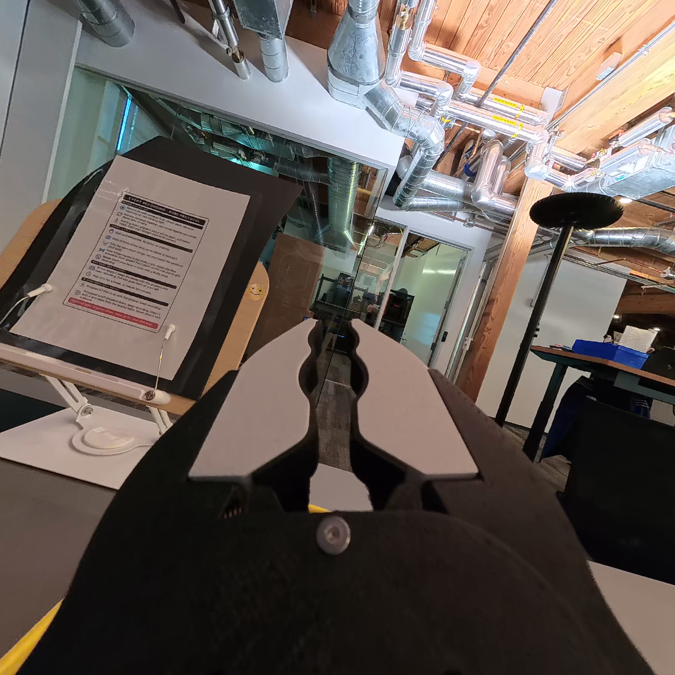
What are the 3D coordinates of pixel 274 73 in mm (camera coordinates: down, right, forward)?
(-2244, -536, 2405)

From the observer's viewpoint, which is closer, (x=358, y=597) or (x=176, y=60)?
(x=358, y=597)

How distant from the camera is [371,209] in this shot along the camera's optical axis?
12.259ft

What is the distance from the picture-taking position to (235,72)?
2487 mm

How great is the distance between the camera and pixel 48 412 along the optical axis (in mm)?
468

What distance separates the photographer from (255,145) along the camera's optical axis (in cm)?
349.4

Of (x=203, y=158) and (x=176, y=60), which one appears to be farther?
(x=176, y=60)

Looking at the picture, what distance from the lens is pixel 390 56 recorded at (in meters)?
1.984

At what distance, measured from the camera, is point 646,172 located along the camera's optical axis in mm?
2044

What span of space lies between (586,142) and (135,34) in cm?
390.5

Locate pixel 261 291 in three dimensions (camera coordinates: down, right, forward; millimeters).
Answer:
(-65, -108, 405)

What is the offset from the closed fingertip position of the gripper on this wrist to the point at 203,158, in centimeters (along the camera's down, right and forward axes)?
(-31.7, -24.1, 36.7)

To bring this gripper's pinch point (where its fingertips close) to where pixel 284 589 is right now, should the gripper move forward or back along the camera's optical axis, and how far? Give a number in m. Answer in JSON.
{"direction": "back", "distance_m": 0.101}

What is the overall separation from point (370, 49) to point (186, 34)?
170.4cm

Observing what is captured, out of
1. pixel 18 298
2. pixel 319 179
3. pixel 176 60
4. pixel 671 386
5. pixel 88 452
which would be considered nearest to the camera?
pixel 18 298

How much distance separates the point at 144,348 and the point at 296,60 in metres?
3.242

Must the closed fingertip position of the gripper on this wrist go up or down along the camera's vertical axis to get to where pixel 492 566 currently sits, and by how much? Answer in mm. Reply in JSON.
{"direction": "down", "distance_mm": 44}

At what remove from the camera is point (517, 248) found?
2657 mm

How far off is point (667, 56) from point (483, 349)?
2.111 meters

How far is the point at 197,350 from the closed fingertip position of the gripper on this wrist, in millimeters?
291

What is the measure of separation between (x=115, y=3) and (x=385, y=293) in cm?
362.9

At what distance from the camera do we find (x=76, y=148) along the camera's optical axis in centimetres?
269.7

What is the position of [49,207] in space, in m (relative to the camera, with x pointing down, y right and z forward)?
(-0.182, -0.404, 0.397)

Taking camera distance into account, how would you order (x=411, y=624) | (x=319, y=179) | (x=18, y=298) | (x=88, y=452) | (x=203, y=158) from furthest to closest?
(x=319, y=179), (x=203, y=158), (x=88, y=452), (x=18, y=298), (x=411, y=624)

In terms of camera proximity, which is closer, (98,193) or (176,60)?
(98,193)

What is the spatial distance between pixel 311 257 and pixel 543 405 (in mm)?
2463

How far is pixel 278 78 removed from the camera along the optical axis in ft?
8.039
